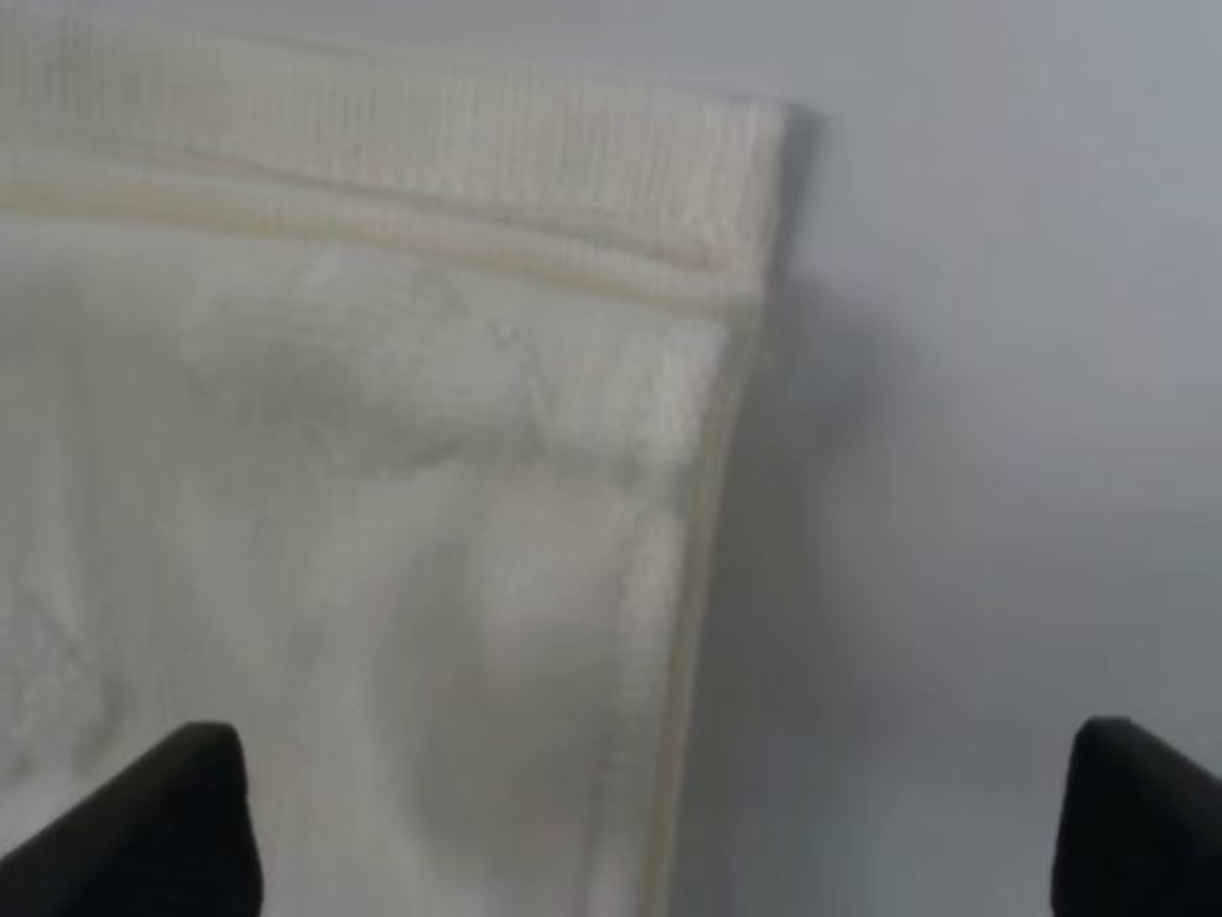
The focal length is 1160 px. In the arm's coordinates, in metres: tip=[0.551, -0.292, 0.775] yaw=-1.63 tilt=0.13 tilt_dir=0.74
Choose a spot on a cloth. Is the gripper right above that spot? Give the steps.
Cloth: pixel (422, 583)
Spot straight below the gripper: (649, 631)
Offset right in the picture ≈ -0.029 m
Offset up in the picture ≈ 0.003 m
Picture right, in the arm's axes = (cos(yaw), sin(yaw)) = (cos(-1.63), sin(-1.63)) = (-0.059, -0.998)
Picture up, in the arm's axes = (-sin(yaw), cos(yaw)) = (0.998, -0.059)
Move = offset right · picture right + offset up · picture up = -0.029 · (-0.059, -0.998) + 0.003 · (0.998, -0.059) = (0.005, 0.029) m
Target = tip + move = (0.551, -0.292) + (0.005, 0.029) = (0.556, -0.263) m
Length of the move = √(0.005² + 0.029²) = 0.029 m
Lined up (within 0.02 m)? 0.029 ≥ 0.02, so no
